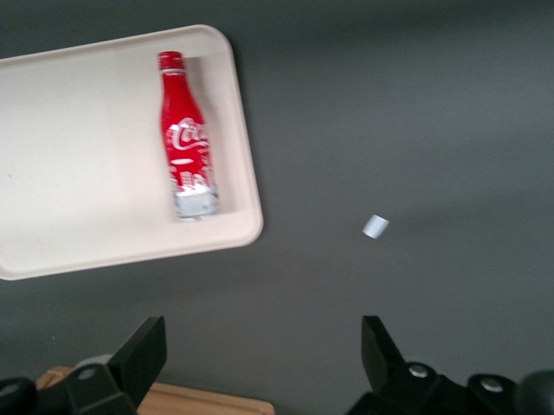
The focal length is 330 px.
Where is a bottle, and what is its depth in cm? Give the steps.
Pixel: (183, 125)
Edge pixels: (169, 51), (200, 218)
Apparent span = √((200 − 169)² + (218 − 51)²) = 170 px
Actual span ≈ 18.7 cm
Distance from the camera = focal length × actual span ÷ apparent span = 330 × 18.7 ÷ 170 = 36.3 cm
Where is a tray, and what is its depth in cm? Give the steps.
Pixel: (87, 203)
Edge pixels: (99, 43), (133, 261)
Apparent span = √((133 − 99)² + (261 − 43)²) = 221 px
Actual span ≈ 27.2 cm
Distance from the camera = focal length × actual span ÷ apparent span = 330 × 27.2 ÷ 221 = 40.6 cm
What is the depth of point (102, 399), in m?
0.079
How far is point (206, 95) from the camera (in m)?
0.399
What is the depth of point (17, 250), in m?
0.443
